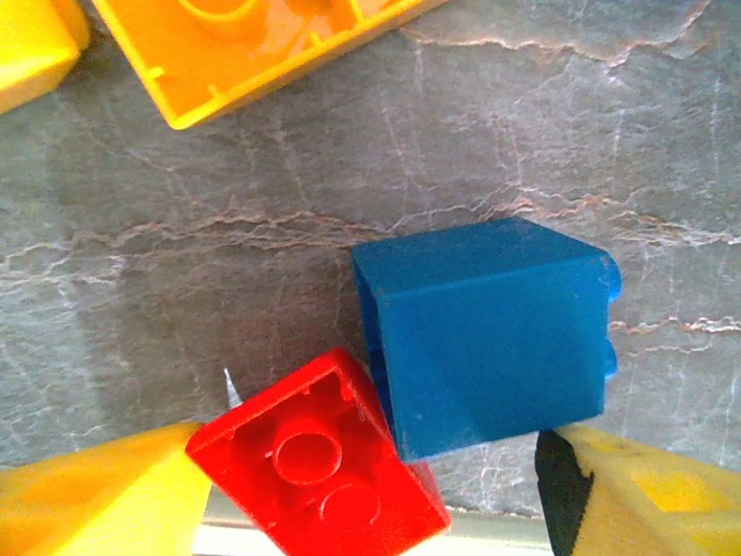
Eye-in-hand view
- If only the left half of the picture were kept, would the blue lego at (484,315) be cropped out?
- yes
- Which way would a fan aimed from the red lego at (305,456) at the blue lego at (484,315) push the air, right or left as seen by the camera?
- right
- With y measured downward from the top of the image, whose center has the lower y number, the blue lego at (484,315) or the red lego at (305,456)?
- the blue lego
